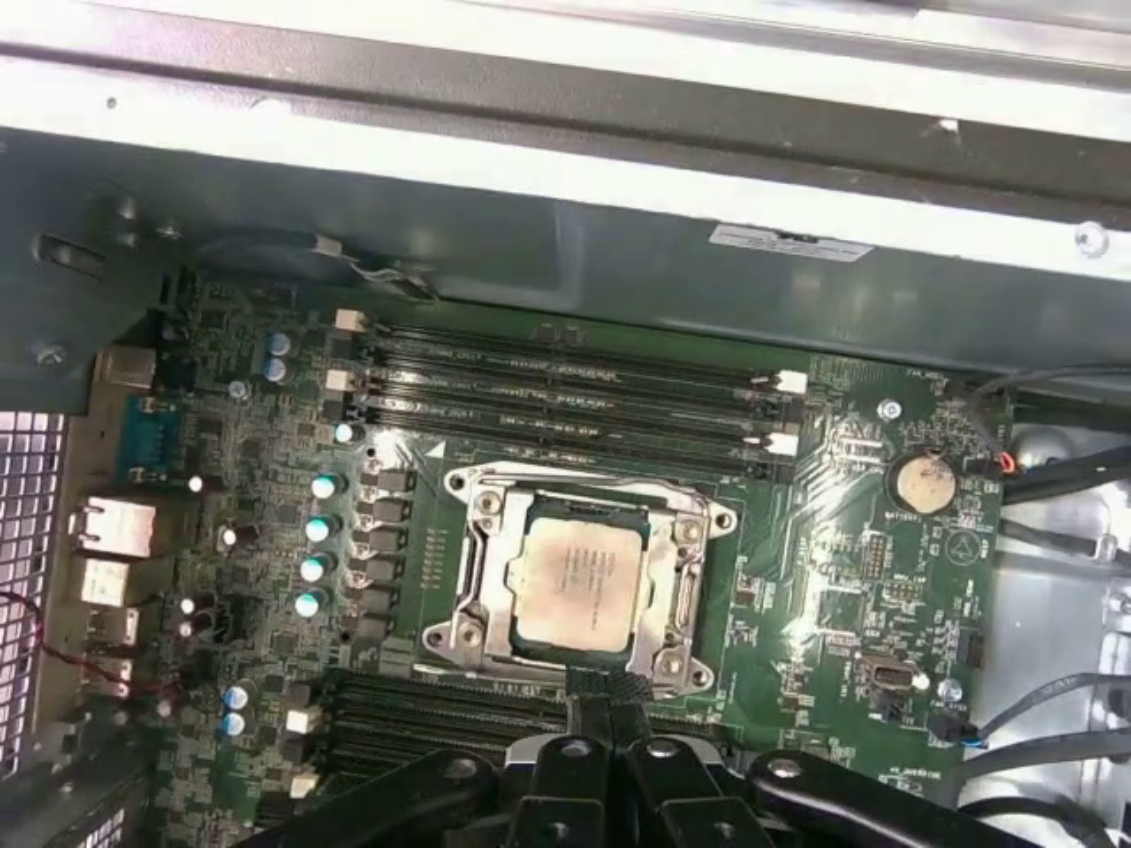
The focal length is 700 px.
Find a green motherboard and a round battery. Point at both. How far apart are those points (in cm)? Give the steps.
Green motherboard: at (850, 582), depth ≈ 24.9 cm
Round battery: at (921, 477), depth ≈ 24.3 cm
Offset across the image ≈ 4.4 cm
Depth offset = 24.9 − 24.3 = 0.6 cm
Total distance = √(offset across the image² + depth offset²) = √(4.4² + 0.6²) = 4.4 cm
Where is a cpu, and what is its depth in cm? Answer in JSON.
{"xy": [578, 578], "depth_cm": 24.3}
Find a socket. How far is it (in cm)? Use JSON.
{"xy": [481, 596], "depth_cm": 24.6}
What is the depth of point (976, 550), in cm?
24.9
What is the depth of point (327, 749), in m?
0.245
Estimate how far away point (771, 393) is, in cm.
24.4
